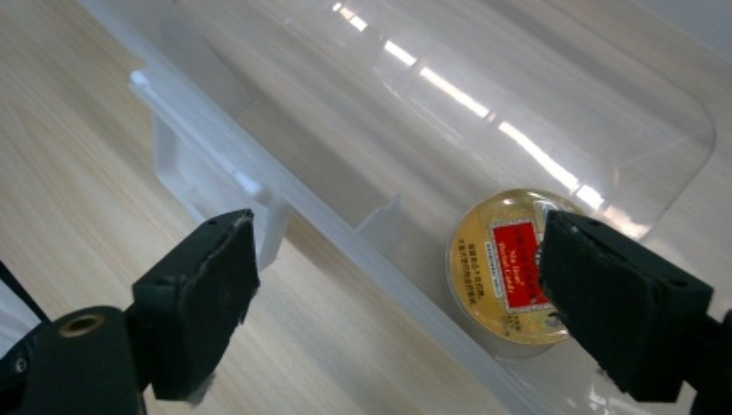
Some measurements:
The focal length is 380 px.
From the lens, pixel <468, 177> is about twenty-one centimetres away.
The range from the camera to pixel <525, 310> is sixteen centimetres.
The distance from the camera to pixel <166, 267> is seven centimetres.
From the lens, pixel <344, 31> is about twenty-three centimetres away.
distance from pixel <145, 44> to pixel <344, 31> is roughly thirteen centimetres
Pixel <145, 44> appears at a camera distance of twenty-four centimetres.
